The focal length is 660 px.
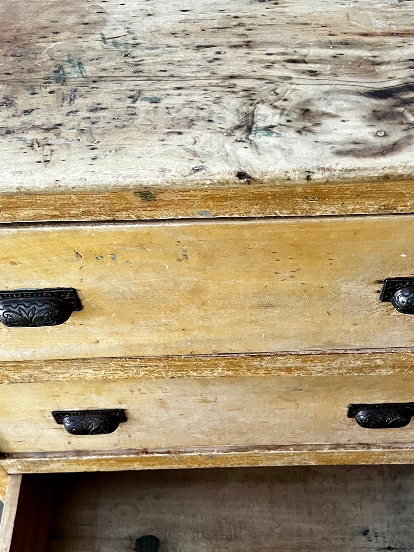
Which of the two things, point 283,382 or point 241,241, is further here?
point 283,382

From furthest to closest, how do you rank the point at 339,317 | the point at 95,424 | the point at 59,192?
the point at 95,424 > the point at 339,317 > the point at 59,192

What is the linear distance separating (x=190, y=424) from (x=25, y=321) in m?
0.29

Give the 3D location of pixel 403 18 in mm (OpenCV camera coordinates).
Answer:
(191, -249, 663)

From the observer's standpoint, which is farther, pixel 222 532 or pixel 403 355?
pixel 222 532

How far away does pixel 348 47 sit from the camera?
63cm

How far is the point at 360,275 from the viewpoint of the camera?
620 millimetres

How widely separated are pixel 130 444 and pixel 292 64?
51 cm

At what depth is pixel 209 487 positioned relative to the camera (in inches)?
42.2

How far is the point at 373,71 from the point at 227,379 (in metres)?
0.37

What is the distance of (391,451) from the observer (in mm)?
867

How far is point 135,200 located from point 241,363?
0.81 ft

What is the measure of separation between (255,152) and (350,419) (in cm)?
42

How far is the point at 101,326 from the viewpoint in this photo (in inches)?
26.5

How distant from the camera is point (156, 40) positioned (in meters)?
0.65

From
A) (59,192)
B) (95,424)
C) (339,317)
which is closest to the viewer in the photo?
(59,192)

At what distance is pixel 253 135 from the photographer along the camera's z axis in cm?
56

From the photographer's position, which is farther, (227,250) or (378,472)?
(378,472)

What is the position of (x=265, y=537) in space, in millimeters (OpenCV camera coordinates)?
(91, 410, 1006)

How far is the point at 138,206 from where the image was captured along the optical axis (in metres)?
0.56

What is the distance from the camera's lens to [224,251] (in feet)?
1.96

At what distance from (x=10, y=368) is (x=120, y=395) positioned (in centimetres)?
13

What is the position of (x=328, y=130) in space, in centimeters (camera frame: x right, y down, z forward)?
(10, -12, 56)
